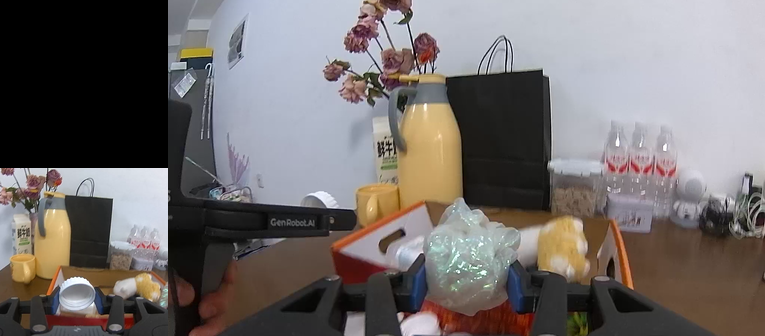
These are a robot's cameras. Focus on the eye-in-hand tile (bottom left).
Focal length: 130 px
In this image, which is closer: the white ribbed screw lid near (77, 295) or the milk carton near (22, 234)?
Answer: the white ribbed screw lid
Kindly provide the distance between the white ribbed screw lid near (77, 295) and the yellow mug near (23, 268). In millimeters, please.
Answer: 301 millimetres
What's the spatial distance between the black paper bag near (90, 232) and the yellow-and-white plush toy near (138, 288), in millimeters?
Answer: 330 millimetres
